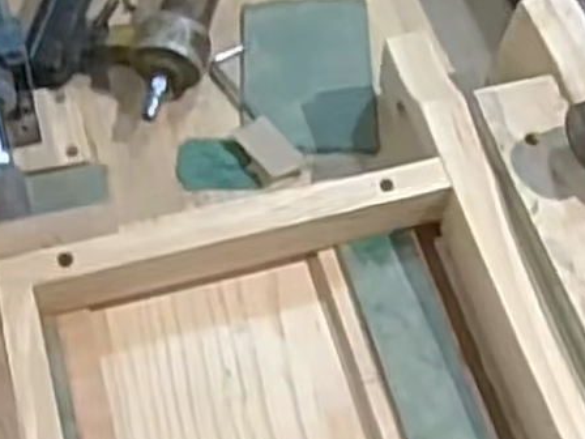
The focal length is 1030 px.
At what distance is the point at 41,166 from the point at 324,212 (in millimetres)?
194

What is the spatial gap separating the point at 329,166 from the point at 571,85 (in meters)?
0.163

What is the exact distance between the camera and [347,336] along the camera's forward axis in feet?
2.001

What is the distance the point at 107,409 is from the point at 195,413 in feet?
0.163

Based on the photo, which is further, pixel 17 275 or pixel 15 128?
pixel 15 128

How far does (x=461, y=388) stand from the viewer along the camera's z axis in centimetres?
59.8

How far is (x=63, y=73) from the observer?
679mm

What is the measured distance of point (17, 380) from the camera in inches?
20.78

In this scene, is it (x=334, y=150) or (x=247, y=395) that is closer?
(x=247, y=395)

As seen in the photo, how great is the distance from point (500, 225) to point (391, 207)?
64mm

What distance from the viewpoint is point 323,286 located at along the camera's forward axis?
2.058 feet

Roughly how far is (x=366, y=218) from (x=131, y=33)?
210mm

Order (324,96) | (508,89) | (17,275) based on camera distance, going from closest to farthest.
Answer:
(17,275) < (508,89) < (324,96)

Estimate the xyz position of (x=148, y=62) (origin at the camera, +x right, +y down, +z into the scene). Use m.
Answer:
(-0.097, -0.105, 0.682)

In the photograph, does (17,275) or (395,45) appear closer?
(17,275)

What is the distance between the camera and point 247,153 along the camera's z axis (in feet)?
2.248

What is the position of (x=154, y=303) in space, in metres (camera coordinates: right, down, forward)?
(-0.083, 0.051, 0.616)

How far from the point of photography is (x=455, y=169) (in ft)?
2.023

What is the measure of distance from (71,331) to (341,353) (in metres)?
0.158

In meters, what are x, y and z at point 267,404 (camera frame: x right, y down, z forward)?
(-0.015, 0.106, 0.595)

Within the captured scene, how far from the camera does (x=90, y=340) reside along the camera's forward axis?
1.944ft

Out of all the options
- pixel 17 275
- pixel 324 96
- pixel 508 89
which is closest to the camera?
pixel 17 275

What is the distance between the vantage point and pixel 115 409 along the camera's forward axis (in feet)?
1.898
